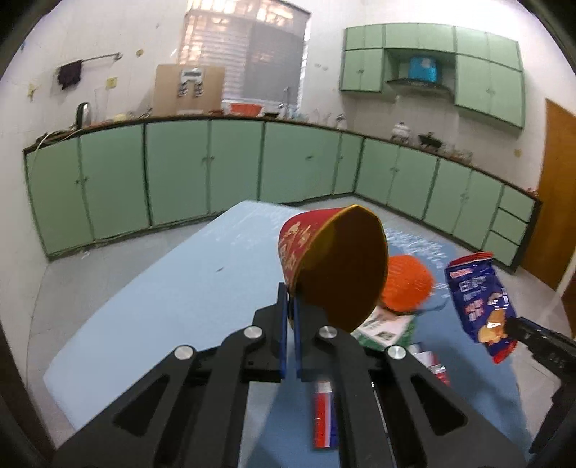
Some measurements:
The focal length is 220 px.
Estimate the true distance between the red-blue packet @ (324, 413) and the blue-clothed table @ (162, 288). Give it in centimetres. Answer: 24.3 cm
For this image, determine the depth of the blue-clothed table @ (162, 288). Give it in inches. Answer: 10.0 in
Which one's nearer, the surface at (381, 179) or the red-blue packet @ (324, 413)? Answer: The red-blue packet @ (324, 413)
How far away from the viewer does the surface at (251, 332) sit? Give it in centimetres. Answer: 7.6 cm
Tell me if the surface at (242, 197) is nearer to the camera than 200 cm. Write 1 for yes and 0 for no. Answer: 1
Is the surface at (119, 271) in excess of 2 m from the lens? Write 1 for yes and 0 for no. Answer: 0
